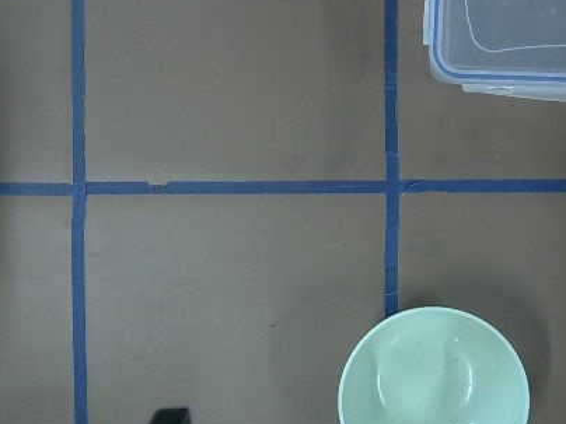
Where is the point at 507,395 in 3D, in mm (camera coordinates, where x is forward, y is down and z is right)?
(465, 133, 162)

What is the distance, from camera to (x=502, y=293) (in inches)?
19.60

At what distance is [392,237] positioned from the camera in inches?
19.77

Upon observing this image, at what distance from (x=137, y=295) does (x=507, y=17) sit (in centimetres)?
34.2

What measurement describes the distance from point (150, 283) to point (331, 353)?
151 mm

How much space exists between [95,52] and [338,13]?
18.9cm

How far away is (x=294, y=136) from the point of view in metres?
0.503

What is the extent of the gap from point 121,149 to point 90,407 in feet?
0.675

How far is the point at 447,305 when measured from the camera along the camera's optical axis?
1.649 feet

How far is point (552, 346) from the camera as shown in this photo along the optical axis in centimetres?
49.7

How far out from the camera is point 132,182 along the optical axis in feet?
1.695

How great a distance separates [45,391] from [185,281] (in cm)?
14.1

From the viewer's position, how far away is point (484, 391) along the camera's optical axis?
486 millimetres

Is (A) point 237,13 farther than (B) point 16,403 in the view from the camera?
No

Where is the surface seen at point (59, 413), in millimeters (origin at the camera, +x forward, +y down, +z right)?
(537, 159, -175)

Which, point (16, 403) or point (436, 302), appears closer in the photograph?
point (436, 302)

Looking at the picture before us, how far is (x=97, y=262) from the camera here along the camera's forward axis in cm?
52.4

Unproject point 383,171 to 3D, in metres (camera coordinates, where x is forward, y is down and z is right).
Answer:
(0.499, -0.031, 0.077)

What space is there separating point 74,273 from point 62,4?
20.8 cm

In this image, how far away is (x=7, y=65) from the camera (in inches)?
20.44

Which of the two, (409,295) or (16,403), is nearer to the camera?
(409,295)
